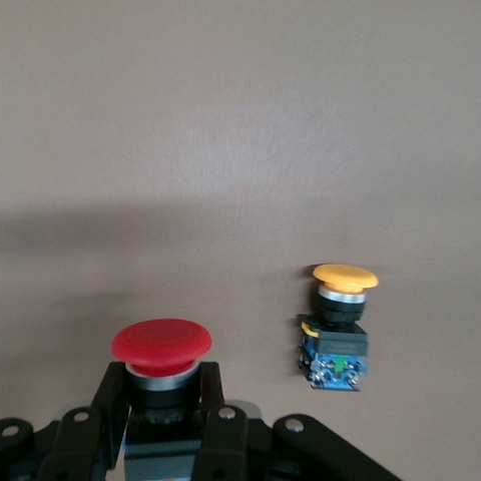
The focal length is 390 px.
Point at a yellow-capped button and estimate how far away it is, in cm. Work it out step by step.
Location: (341, 278)
Edges: (313, 276), (378, 282)
Size in pixels = √((378 − 313)² + (282 − 276)²) = 65 px
Actual size ≈ 3.7 cm
Distance = focal length × actual size / size in pixels = 390 × 3.7 / 65 = 22.2 cm
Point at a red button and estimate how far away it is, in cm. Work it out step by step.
Location: (160, 348)
Edges: (111, 347), (209, 347)
Size in pixels = 209 − 111 = 98 px
Actual size ≈ 3.7 cm
Distance = focal length × actual size / size in pixels = 390 × 3.7 / 98 = 14.7 cm
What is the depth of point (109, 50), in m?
0.23
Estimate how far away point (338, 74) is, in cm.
24.1
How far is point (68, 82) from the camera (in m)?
0.23
